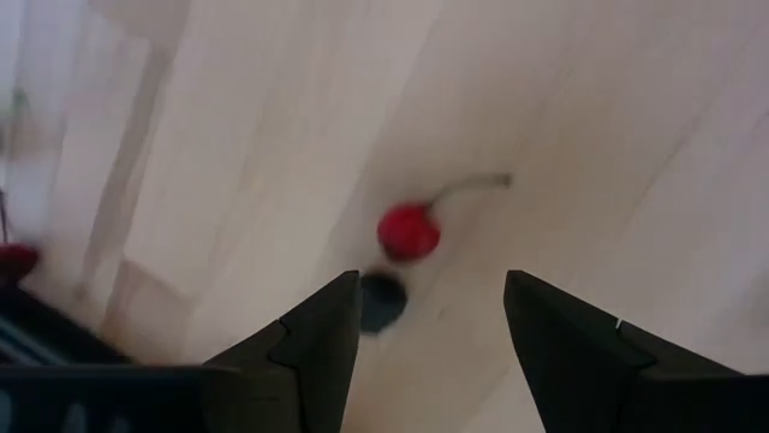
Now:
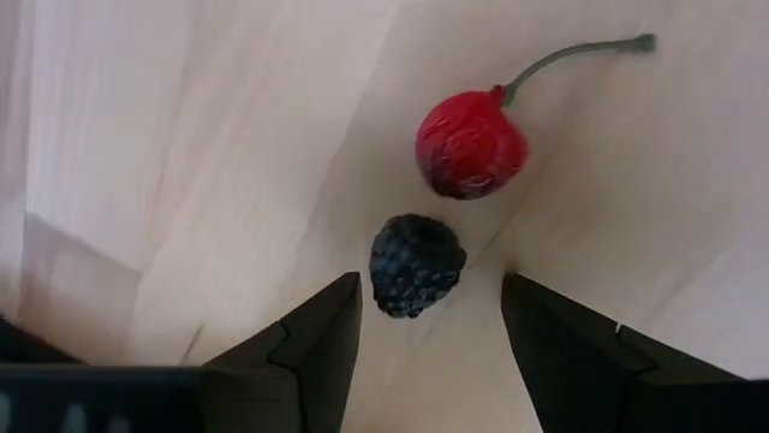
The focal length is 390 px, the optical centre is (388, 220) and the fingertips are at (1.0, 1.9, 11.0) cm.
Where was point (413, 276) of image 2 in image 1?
[371, 305]
